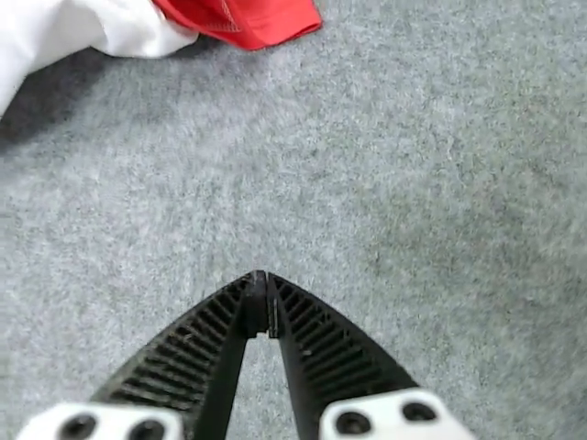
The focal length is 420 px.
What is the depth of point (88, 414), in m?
0.074
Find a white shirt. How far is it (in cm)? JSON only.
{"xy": [63, 27], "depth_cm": 21.2}
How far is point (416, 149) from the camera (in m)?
0.227
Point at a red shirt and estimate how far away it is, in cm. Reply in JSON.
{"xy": [243, 16], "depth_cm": 23.3}
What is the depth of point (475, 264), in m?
0.216
